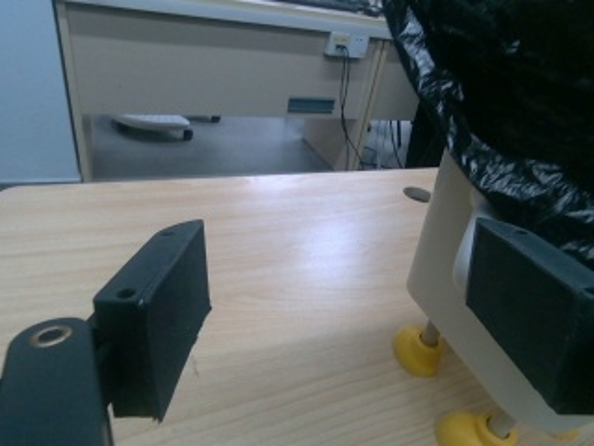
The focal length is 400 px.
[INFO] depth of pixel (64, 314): 321 mm.
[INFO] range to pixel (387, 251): 475 mm.
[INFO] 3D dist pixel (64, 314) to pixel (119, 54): 1253 mm.
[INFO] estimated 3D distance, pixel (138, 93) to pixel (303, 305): 1300 mm.
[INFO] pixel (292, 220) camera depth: 503 mm.
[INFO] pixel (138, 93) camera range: 1419 mm.
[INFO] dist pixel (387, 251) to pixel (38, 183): 1418 mm.
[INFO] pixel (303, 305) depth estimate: 377 mm.
